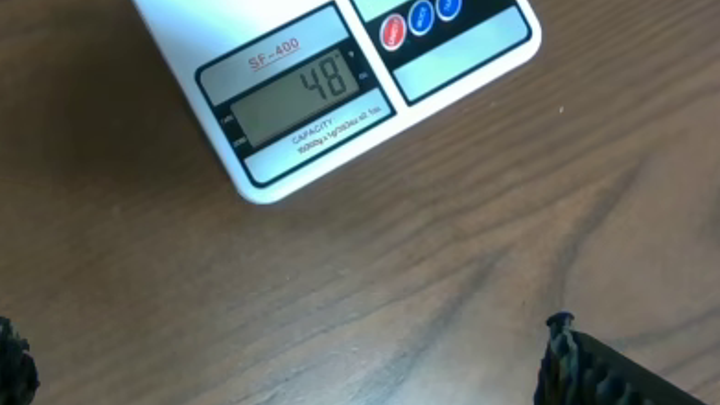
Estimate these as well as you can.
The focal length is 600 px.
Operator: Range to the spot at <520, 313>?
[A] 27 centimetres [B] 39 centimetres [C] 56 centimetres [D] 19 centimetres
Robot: [A]
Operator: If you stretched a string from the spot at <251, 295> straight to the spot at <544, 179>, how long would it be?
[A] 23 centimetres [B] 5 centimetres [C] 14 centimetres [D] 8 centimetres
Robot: [C]
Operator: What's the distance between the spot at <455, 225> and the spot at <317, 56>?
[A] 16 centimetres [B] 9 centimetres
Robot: [B]
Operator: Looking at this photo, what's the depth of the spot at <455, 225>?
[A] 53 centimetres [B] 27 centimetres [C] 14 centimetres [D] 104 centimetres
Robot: [B]
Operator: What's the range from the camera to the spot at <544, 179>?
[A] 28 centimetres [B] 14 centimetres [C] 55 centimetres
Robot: [A]
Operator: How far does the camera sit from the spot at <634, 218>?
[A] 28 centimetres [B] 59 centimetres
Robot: [A]
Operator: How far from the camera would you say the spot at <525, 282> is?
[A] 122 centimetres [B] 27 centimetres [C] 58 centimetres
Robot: [B]
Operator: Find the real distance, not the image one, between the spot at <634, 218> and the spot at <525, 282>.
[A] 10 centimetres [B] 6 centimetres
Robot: [B]
